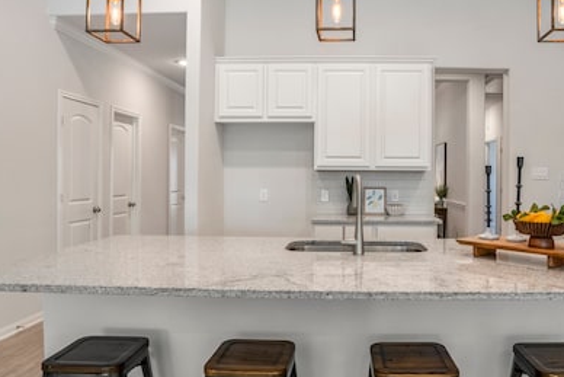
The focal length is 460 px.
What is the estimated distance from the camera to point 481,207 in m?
5.35

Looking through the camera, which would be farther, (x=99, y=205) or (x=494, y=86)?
(x=494, y=86)

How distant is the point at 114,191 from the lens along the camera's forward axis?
5.37 meters

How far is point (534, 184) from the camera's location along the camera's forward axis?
4.22 m

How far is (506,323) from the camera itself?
187 cm

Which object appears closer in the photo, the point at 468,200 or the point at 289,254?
the point at 289,254

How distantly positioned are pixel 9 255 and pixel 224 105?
2029mm

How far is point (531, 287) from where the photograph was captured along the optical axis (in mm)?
1476

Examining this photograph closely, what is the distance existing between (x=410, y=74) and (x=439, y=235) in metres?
3.91

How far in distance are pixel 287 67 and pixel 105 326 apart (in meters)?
2.76

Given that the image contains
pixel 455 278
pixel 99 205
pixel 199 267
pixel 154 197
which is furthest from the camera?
pixel 154 197

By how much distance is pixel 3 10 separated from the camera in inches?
145

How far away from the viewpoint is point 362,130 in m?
4.10

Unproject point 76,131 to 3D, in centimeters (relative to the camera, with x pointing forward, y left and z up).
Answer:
(459, 188, 53)

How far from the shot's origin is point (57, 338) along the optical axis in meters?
2.19

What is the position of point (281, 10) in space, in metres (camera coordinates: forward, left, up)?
(4.53, -0.01, 1.73)

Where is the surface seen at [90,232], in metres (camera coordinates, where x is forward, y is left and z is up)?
(4.84, 1.84, -0.42)

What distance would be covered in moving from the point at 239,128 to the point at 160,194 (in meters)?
2.46

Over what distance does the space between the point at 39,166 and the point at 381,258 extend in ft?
10.5

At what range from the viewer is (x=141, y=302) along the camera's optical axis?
6.94 feet

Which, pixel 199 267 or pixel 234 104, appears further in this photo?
pixel 234 104

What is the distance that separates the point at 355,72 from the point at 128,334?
9.48 ft

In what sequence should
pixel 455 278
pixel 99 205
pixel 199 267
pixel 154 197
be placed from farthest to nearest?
pixel 154 197, pixel 99 205, pixel 199 267, pixel 455 278
